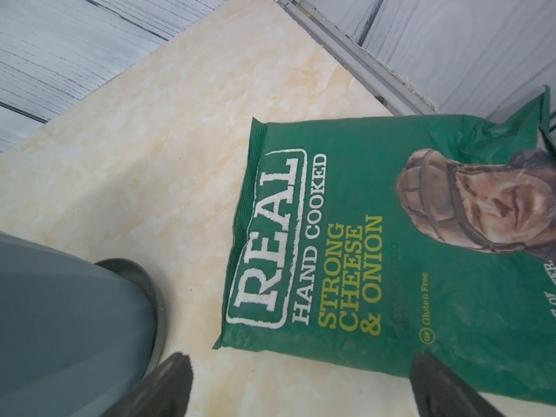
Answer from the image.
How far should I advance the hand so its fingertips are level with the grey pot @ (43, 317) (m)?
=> 0.022
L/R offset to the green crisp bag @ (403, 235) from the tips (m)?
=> right 0.066
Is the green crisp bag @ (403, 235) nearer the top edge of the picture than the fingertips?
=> yes
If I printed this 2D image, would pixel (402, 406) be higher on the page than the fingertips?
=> no
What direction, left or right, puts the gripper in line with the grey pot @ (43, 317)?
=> left
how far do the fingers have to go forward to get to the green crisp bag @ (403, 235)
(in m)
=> 0.070
